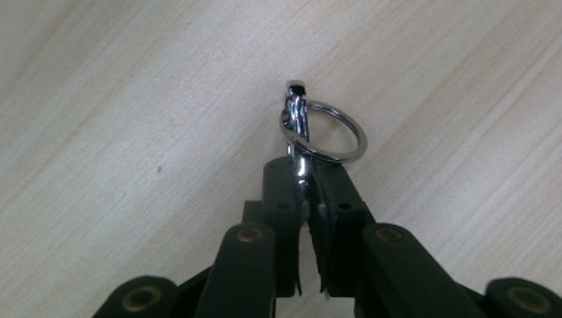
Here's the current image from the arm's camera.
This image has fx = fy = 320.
Could you figure out which of point <481, 284> and point <349, 194> is farther away?
point <481, 284>

From the camera, how far is point <172, 253>?
116 mm

Camera-to-small metal clasp at <298, 126> range?
106 mm

Where along the depth axis is point <39, 56>, counting from the camera?
110 mm

Tell me how far into the scene point <299, 40> sits, measured from the camera.
119 mm

Need to know the nearer one: point <383, 265> or point <219, 164>.
point <383, 265>

What distance is there between the small metal clasp at <298, 126> and point <481, 284>?
100 mm

